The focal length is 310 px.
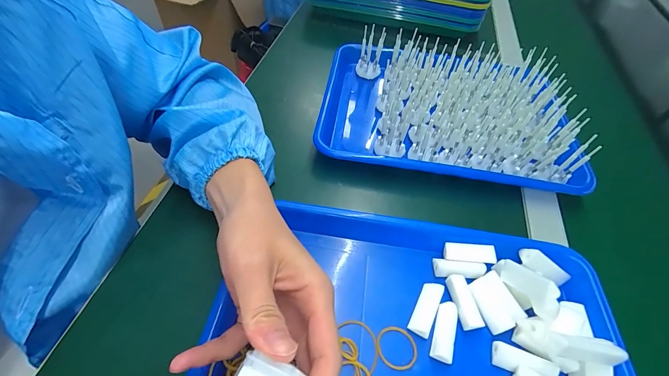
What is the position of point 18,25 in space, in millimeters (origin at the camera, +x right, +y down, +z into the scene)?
(-199, -102, 195)

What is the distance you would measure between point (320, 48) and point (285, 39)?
76 mm

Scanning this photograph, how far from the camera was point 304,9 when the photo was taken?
1.969 feet

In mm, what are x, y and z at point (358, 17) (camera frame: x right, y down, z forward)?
(45, -327, 594)

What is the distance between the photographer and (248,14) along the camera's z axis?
4.426 feet

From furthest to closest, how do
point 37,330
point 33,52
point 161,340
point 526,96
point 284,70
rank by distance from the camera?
1. point 284,70
2. point 526,96
3. point 161,340
4. point 37,330
5. point 33,52

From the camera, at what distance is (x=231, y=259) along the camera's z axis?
7.33 inches

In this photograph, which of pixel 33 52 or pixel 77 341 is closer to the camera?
pixel 33 52

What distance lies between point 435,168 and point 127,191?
1.028ft

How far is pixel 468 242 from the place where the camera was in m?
0.30

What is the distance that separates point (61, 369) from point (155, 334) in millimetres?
72

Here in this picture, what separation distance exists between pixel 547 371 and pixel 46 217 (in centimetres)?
41.8

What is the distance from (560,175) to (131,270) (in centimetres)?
48.7

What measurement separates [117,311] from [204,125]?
0.654 ft

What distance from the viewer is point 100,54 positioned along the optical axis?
9.83 inches

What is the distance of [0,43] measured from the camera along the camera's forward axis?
198 mm

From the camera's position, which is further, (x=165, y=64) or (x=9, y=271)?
(x=165, y=64)

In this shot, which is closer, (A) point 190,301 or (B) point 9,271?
(B) point 9,271

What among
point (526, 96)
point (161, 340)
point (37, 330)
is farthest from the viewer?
point (526, 96)

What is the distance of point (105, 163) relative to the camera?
25.7 cm

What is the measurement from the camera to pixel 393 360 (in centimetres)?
25.0

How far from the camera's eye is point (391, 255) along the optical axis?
12.19 inches

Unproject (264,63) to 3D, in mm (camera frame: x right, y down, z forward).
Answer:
(-138, -244, 606)
